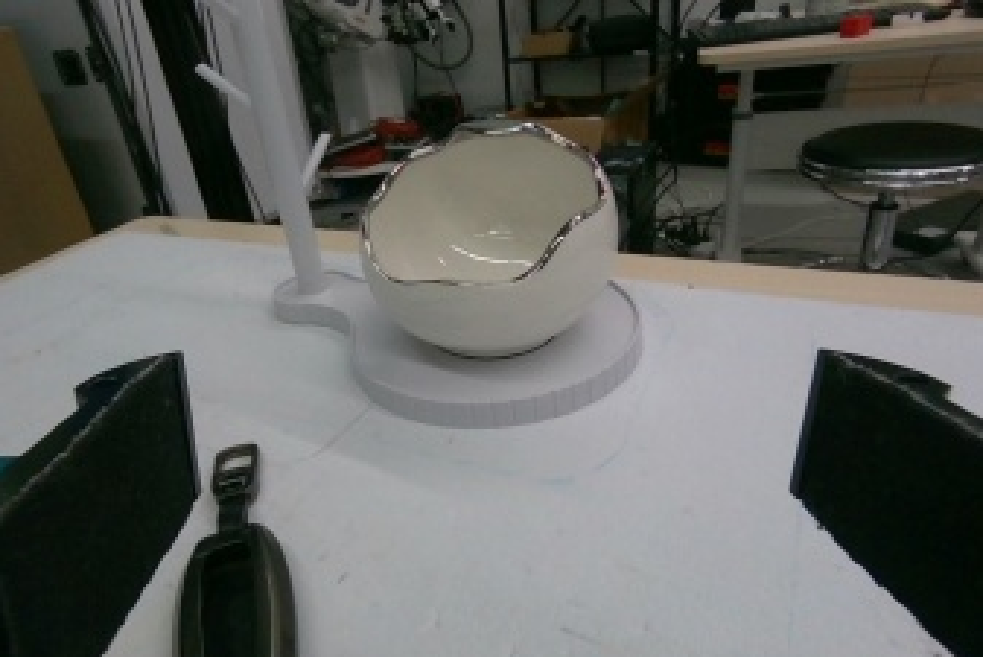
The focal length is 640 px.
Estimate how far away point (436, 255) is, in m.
0.38
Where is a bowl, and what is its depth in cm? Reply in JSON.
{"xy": [488, 217], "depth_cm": 37.9}
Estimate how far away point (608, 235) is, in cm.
30.9
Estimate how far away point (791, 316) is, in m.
0.36
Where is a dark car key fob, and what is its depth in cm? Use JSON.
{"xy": [234, 605], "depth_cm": 22.4}
